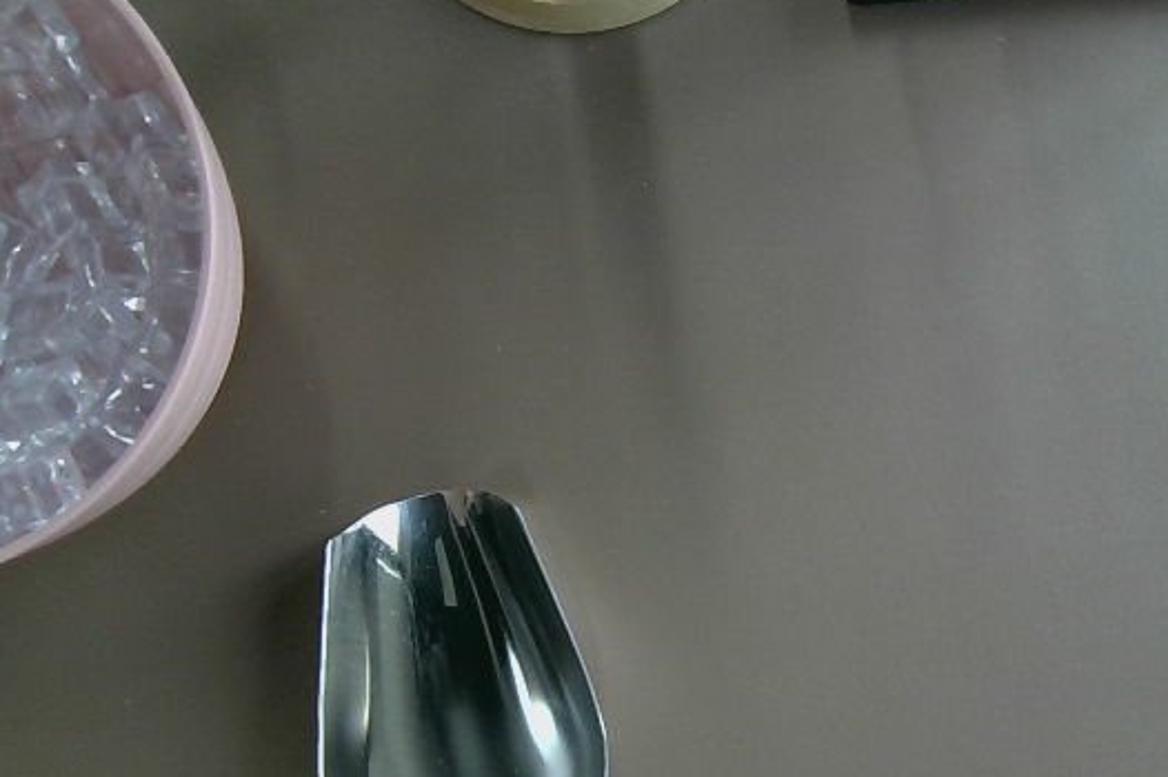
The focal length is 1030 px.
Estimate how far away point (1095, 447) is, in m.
0.397
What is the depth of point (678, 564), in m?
0.390
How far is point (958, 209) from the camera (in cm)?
39.6
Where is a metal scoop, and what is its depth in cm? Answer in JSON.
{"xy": [462, 767], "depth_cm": 36.1}
